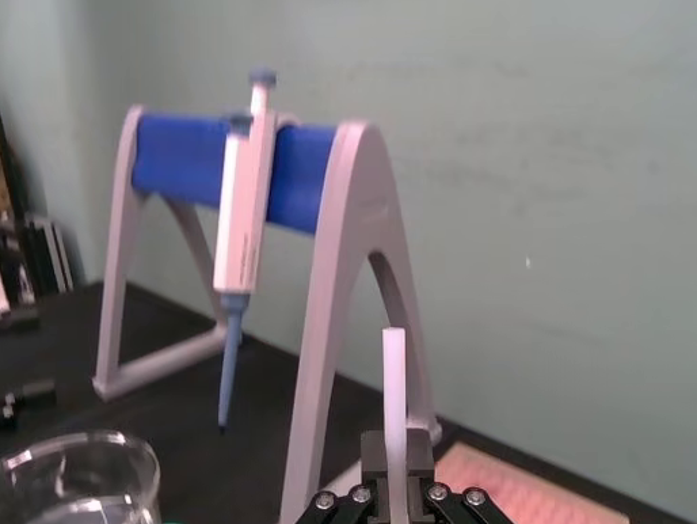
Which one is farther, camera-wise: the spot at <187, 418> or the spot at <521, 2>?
The spot at <521, 2>

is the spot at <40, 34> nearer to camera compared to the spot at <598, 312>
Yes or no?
No

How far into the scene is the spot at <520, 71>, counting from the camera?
24.2 in

